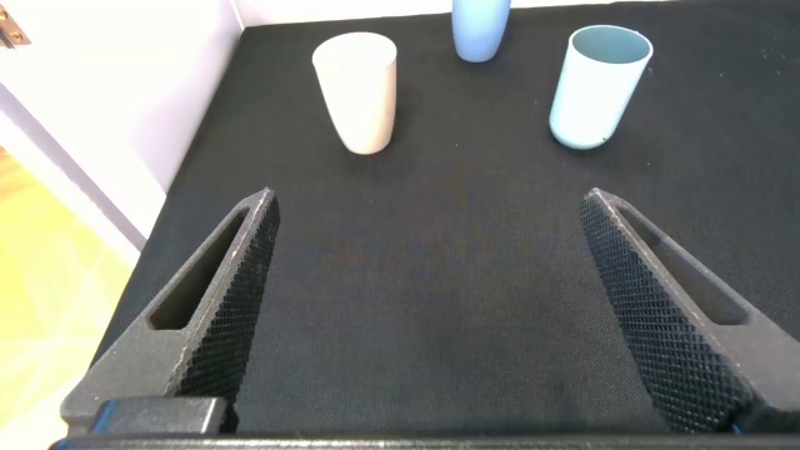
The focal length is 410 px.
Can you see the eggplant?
no
Give a pixel on a beige cup, and its distance along the optical axis in inches.
[356, 91], 14.4 inches
